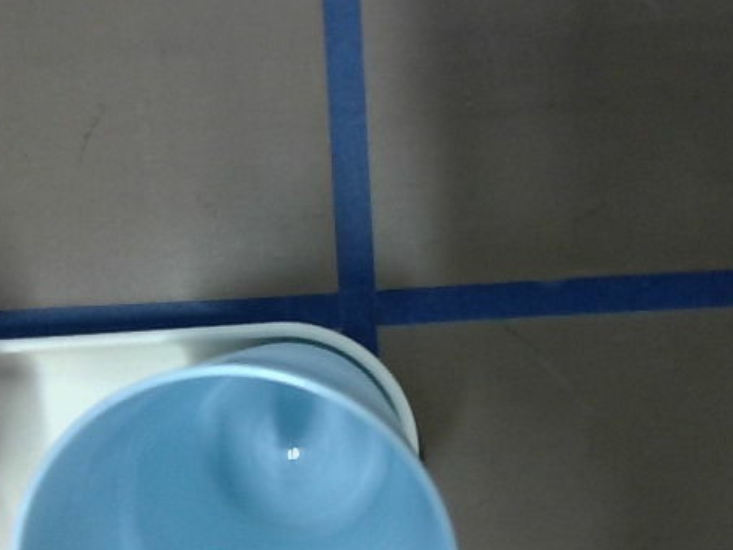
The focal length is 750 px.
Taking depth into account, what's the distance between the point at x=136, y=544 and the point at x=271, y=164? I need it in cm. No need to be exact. 10 cm.
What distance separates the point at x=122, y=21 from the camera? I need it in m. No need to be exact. 0.20 m.
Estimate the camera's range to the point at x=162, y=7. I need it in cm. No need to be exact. 20 cm.
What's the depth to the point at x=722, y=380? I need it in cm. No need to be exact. 20 cm.
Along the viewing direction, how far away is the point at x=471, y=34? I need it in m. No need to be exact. 0.20 m.
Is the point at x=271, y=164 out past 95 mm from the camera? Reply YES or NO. YES.
